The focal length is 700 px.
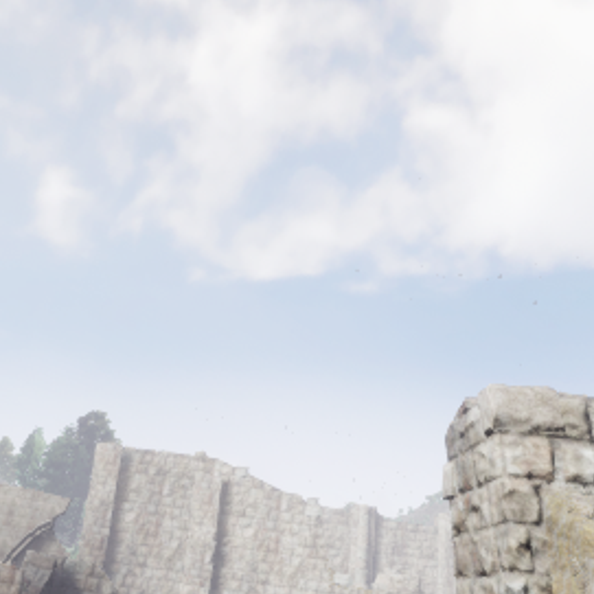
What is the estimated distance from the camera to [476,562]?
639 cm

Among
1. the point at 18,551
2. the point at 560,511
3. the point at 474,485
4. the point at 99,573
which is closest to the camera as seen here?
the point at 560,511

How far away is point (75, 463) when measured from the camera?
225 feet

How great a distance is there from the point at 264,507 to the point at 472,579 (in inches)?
1132

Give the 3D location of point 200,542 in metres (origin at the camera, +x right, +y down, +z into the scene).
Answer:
(-4.73, 11.67, 32.40)

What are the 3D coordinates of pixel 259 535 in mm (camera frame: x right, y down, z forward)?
(-2036, 11507, 33359)

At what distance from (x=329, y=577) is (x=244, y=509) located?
4.86 meters

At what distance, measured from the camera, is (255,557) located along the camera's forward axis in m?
32.9

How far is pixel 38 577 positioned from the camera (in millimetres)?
21253

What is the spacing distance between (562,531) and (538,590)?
0.48 meters

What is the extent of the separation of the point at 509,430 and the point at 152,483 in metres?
30.0

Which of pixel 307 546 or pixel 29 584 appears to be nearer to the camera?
pixel 29 584

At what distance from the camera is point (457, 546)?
6861 mm

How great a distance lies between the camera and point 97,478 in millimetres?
32981

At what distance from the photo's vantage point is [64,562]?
2264cm

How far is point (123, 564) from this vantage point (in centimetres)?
3195

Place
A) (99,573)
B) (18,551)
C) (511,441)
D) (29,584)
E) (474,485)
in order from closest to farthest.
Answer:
(511,441) < (474,485) < (29,584) < (99,573) < (18,551)

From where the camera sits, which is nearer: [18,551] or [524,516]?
[524,516]

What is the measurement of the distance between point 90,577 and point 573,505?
68.0 ft

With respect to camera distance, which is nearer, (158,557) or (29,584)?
(29,584)

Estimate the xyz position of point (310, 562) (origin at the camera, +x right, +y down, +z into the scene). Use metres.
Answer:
(0.30, 12.53, 33.21)

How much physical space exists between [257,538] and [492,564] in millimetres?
29034

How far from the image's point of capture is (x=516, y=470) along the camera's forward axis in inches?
238
